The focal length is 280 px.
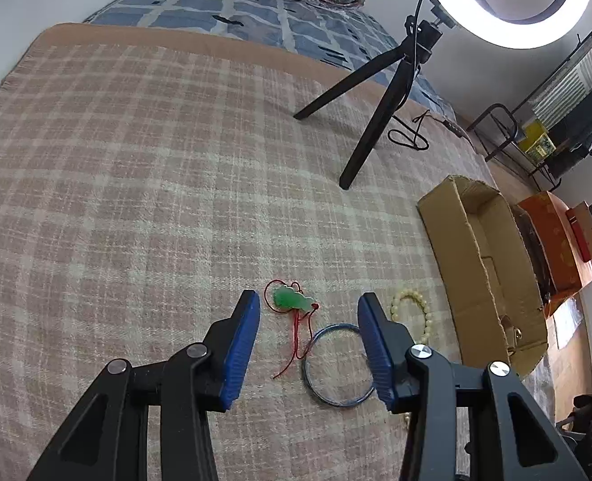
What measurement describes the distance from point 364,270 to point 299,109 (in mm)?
226

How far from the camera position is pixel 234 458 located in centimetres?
14.1

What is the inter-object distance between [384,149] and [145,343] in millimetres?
375

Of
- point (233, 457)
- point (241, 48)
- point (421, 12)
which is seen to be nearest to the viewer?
point (233, 457)

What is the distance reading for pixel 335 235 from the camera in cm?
25.8

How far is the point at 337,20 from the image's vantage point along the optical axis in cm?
72.9

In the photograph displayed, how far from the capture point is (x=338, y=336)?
0.21 metres

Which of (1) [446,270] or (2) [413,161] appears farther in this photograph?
(2) [413,161]

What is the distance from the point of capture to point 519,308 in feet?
1.02

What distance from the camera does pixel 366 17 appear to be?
1011 mm

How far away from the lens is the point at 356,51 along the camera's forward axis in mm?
611

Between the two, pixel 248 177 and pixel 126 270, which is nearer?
pixel 126 270

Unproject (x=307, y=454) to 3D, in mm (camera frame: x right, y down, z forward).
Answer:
(6, 159, 159)

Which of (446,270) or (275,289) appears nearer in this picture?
(275,289)

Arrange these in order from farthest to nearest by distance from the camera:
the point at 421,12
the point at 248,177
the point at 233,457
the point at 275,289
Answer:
the point at 421,12 > the point at 248,177 > the point at 275,289 > the point at 233,457

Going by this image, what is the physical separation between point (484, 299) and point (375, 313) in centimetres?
21.3

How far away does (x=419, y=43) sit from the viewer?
19.7 cm

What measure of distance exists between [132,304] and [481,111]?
254.7 centimetres

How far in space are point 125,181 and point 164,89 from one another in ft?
0.45

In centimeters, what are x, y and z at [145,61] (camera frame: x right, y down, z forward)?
(-19.9, -22.9, 26.2)

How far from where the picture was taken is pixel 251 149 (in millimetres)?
266

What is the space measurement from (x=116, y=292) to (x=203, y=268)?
0.07 metres

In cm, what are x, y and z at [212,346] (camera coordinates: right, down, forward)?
(-2.7, 3.4, 8.1)
